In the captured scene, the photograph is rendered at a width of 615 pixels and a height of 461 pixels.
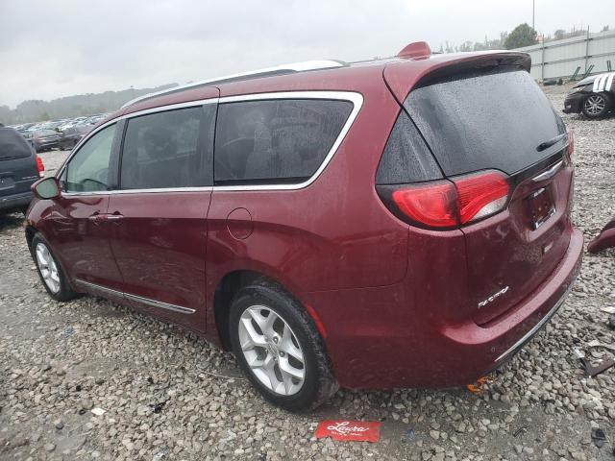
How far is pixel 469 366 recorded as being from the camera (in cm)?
190

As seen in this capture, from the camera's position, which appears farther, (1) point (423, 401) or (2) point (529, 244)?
(1) point (423, 401)

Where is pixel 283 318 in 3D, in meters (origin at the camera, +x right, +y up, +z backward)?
(-0.11, -0.43, -2.25)

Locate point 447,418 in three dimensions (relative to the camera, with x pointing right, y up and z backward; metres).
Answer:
(0.70, -0.95, -2.34)

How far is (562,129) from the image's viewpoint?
251cm

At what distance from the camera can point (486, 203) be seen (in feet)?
5.99

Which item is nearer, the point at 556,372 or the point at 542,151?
the point at 542,151

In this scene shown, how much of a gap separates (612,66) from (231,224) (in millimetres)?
27770

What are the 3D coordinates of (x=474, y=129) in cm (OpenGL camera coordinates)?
(69, 42, -192)

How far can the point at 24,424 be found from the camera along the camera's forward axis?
2.68m

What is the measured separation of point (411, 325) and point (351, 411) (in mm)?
858

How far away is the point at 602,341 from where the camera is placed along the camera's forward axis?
2.82m

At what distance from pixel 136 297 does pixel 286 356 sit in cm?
140

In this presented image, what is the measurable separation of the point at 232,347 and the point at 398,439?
108 centimetres

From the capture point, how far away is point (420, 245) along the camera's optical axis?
5.80ft

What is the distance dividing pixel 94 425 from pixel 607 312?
131 inches

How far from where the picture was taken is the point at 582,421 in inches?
87.0

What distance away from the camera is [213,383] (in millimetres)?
2859

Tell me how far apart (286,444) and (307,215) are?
1171mm

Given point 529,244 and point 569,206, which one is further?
point 569,206

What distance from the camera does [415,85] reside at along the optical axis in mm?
1879
